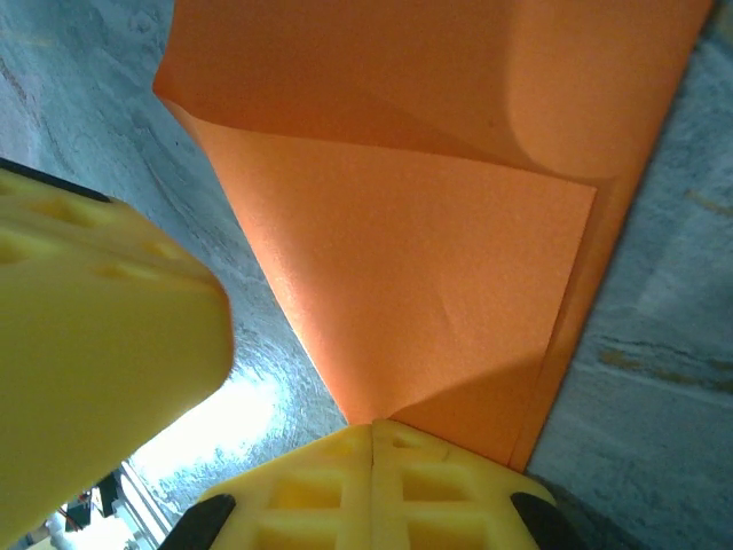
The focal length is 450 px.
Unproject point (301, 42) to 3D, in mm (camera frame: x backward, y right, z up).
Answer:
(-79, -12, 41)

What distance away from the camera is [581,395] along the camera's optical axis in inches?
2.47

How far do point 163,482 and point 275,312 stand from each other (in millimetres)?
163

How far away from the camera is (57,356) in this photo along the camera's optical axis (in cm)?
4.8

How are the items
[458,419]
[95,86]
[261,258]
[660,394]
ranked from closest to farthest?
[660,394], [458,419], [261,258], [95,86]

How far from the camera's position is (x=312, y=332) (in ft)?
0.33

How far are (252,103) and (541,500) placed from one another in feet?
0.29

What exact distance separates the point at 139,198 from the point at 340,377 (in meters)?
0.10

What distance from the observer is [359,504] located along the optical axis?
0.06m

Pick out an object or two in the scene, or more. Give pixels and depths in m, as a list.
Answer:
- sheet [435, 264]: 0.071 m

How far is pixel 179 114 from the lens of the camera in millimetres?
114

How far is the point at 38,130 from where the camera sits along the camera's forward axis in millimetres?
208

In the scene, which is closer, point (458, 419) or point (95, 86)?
point (458, 419)

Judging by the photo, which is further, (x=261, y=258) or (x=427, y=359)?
(x=261, y=258)

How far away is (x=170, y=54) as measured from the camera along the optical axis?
108 mm

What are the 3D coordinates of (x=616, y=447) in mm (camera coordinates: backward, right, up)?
(-61, 34, -24)

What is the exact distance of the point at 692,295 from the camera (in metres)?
0.05

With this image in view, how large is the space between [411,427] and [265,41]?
0.08 metres
